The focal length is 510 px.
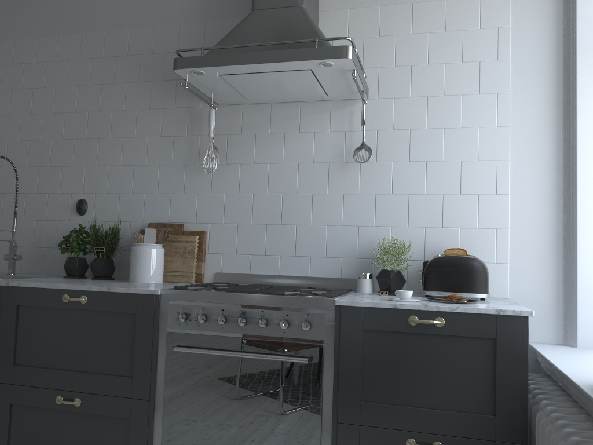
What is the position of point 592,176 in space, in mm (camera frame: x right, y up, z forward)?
(1334, 208, 2317)

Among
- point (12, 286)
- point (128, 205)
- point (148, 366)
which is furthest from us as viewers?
point (128, 205)

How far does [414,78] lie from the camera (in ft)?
8.66

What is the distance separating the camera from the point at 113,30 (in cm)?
313

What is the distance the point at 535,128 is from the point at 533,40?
17.1 inches

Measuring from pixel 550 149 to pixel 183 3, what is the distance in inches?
85.5

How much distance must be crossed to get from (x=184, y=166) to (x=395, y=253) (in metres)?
1.30

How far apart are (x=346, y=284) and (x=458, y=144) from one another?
903mm

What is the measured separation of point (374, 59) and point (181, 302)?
1.58m

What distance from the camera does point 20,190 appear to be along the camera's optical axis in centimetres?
322

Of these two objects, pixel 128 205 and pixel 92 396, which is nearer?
pixel 92 396

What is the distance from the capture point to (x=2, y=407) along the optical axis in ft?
7.88

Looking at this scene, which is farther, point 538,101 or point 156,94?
point 156,94

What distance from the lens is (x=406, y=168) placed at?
8.58ft

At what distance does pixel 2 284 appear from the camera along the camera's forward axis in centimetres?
245

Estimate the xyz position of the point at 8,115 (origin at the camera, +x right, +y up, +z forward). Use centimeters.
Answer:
(-184, 69, 328)

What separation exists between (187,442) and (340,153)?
1564 mm

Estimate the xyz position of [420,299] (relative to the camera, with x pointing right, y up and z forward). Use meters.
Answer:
(0.54, -0.33, 2.22)

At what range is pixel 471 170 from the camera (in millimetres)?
2535

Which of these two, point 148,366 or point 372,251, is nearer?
point 148,366

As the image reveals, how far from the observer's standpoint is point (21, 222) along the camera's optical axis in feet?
10.5

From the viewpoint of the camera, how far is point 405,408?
194 centimetres

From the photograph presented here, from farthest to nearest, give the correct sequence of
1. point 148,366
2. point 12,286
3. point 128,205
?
point 128,205 → point 12,286 → point 148,366
